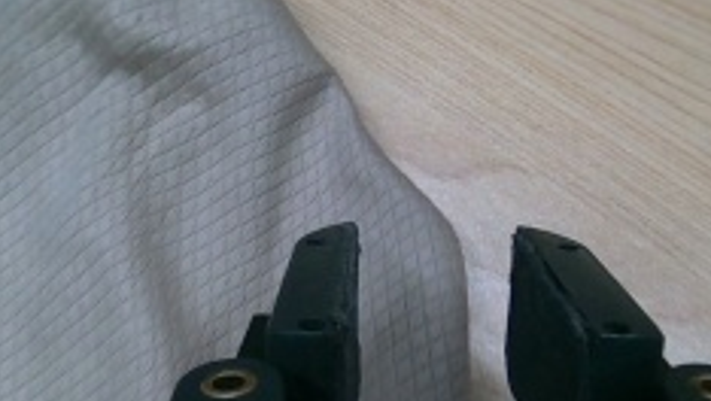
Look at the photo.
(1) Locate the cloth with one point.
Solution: (41, 229)
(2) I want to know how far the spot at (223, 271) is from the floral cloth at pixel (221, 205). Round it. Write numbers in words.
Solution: Floral cloth not visible
